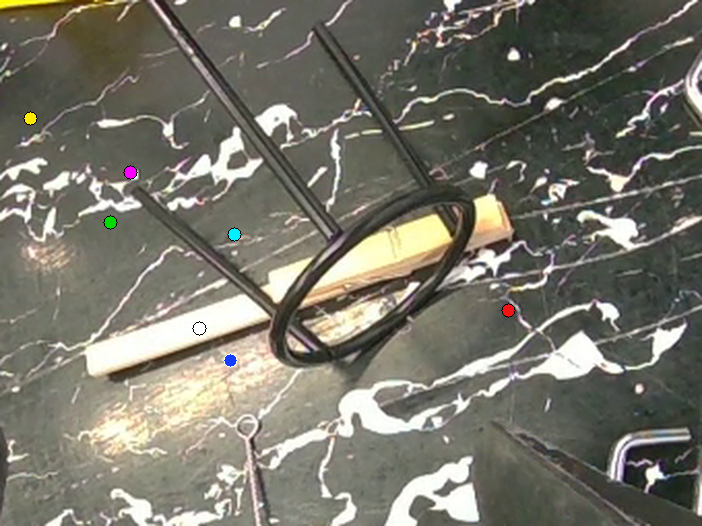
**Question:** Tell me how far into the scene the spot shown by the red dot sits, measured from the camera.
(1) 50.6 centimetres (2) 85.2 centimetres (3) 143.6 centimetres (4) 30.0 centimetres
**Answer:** 4

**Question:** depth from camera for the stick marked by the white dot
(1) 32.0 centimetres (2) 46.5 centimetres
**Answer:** 1

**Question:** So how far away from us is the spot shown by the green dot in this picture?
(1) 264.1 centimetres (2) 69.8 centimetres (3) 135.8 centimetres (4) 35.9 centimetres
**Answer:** 4

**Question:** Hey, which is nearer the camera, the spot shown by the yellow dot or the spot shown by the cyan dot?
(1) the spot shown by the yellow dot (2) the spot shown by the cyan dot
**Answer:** 2

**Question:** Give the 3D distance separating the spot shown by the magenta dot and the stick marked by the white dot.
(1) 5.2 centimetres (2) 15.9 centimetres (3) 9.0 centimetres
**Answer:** 3

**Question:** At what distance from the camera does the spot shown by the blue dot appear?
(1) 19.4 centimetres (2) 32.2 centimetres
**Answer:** 2

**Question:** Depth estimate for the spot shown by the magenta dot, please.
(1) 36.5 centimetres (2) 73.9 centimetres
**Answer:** 1

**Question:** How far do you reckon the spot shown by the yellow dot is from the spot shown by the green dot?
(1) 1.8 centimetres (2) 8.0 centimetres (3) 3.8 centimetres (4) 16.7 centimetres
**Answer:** 2

